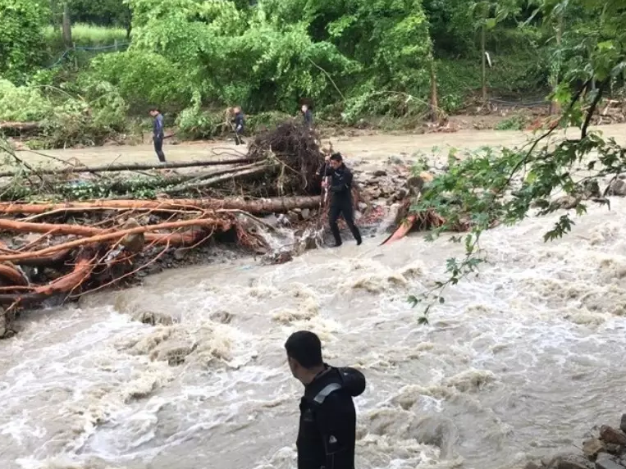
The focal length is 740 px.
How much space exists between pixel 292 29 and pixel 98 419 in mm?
19961

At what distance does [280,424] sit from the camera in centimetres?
720

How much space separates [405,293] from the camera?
10.4 metres

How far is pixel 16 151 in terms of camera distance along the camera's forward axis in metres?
17.0

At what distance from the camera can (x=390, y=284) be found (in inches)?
420

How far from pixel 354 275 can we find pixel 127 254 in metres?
3.51

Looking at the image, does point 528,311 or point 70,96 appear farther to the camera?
point 70,96

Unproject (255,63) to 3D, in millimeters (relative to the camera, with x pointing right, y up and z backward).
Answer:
(-1952, 5819, -25080)

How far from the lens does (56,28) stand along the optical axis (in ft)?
116

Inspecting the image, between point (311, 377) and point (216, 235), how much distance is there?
9.05 metres

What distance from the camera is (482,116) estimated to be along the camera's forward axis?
83.2ft

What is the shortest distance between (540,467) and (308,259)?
713cm

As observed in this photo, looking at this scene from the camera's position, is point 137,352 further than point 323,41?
No

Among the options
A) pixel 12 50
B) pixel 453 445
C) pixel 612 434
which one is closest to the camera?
pixel 612 434

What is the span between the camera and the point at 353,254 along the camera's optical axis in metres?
12.1

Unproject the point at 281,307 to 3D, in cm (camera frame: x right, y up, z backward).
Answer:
(-44, -100, -1014)

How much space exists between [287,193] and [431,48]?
13.0 m

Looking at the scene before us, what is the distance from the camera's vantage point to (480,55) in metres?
28.9

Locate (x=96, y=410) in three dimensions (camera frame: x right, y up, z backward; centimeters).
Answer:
(-221, -180, -760)

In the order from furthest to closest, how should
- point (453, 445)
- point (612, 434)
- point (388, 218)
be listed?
1. point (388, 218)
2. point (453, 445)
3. point (612, 434)

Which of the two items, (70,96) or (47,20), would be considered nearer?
(70,96)

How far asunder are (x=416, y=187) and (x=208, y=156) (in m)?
7.80

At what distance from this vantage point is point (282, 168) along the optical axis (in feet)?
45.8
